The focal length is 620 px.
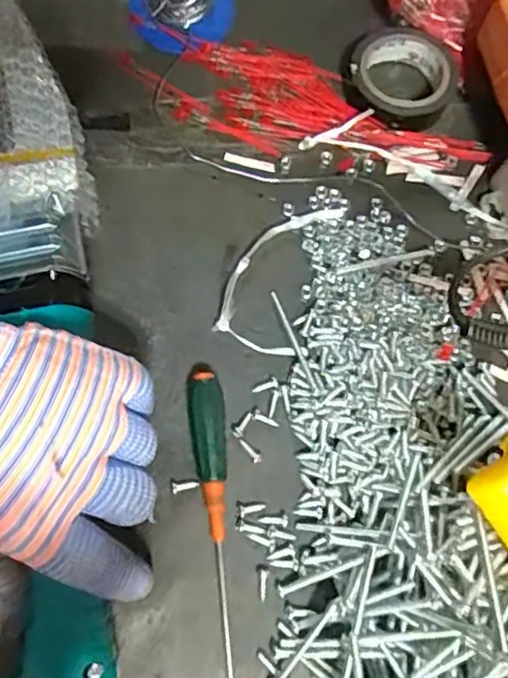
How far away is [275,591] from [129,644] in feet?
0.226

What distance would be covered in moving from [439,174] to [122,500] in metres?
0.247

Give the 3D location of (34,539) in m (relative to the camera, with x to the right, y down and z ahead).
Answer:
(-0.079, 0.072, 0.224)

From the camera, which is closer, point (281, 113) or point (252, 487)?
point (252, 487)

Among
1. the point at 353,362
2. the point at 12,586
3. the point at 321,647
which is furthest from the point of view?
the point at 353,362

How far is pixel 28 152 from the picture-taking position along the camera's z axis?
0.303m

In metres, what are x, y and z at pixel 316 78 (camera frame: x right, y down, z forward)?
(0.037, -0.153, 0.357)

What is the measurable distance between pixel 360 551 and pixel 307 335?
104 mm

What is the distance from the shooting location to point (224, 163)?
0.342m

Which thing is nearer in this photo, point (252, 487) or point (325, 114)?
point (252, 487)

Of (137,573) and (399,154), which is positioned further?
(399,154)

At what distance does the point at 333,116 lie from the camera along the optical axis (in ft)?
1.158

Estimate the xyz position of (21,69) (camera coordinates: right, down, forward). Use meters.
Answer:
(-0.124, -0.143, 0.315)

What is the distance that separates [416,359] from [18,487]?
0.197 m

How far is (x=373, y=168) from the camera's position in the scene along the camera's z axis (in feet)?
1.150

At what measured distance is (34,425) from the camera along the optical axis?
8.65 inches

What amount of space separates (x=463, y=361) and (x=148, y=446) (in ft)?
0.558

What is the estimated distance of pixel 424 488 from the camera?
0.296 meters

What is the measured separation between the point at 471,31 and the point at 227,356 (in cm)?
23.8

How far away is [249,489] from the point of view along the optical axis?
0.301 metres

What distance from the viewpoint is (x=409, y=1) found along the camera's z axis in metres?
0.356

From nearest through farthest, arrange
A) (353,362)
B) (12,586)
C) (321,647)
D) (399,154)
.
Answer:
(12,586), (321,647), (353,362), (399,154)

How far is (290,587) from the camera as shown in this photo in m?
0.291
